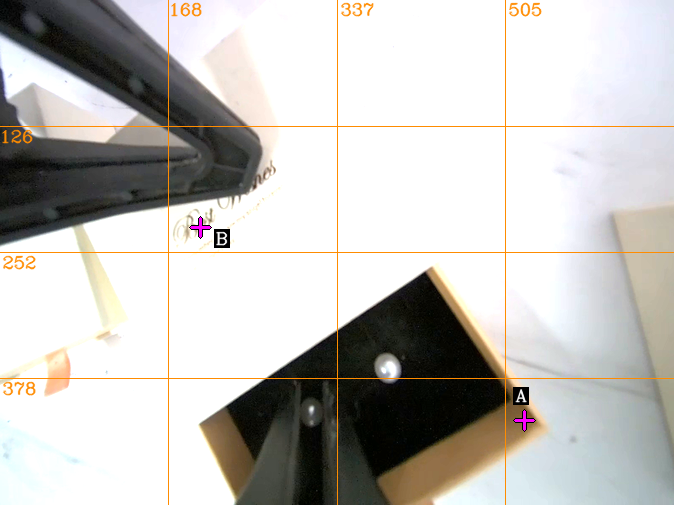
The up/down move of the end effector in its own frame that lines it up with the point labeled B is 5.2 centimeters up.
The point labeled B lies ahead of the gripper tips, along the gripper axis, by 2.0 centimeters.
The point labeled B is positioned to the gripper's left.
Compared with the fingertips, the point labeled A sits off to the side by 5.9 centimeters to the right.
